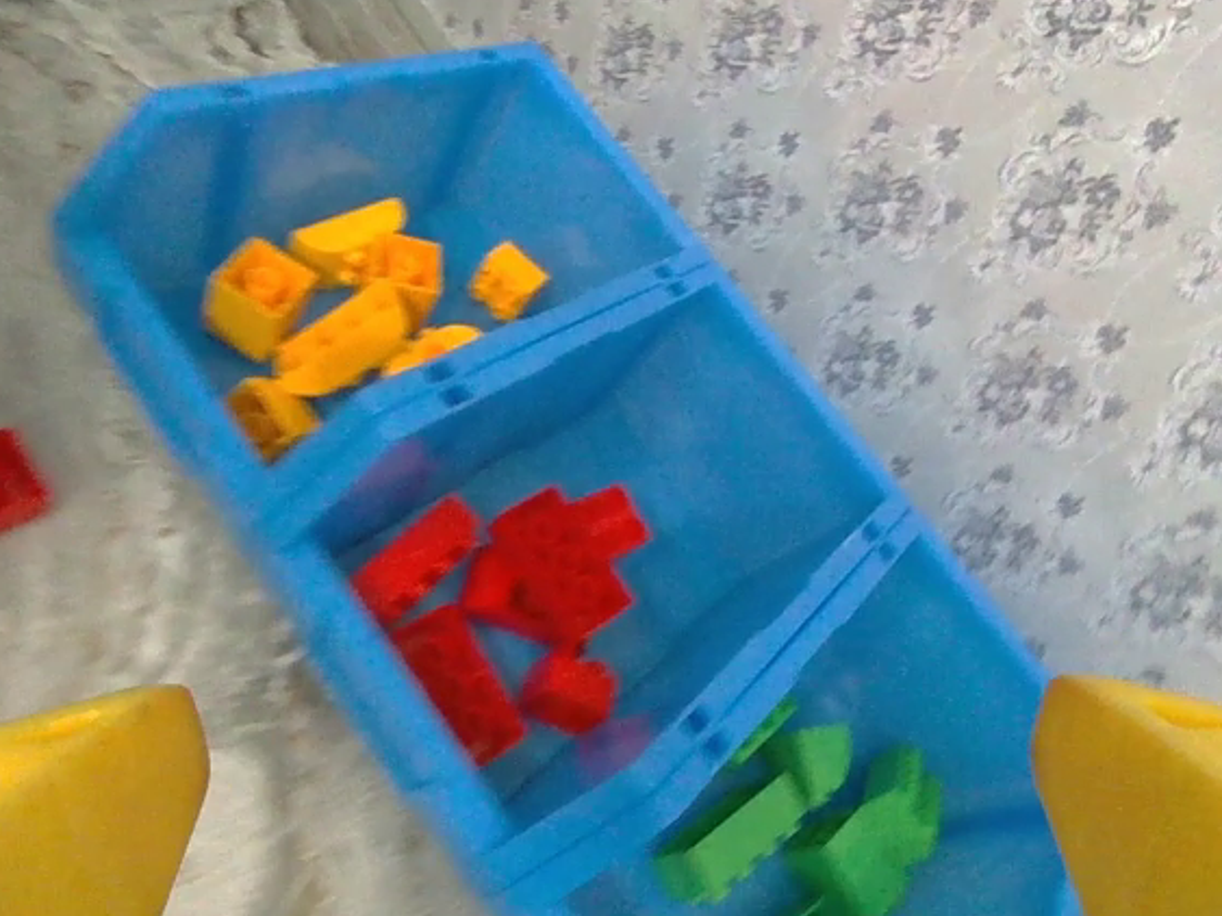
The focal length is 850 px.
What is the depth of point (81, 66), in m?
0.437
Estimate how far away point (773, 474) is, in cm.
42.8
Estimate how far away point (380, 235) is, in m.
0.424
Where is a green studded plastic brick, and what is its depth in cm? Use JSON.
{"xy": [719, 851], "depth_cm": 34.9}
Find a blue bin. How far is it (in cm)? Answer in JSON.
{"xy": [621, 400], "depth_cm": 47.2}
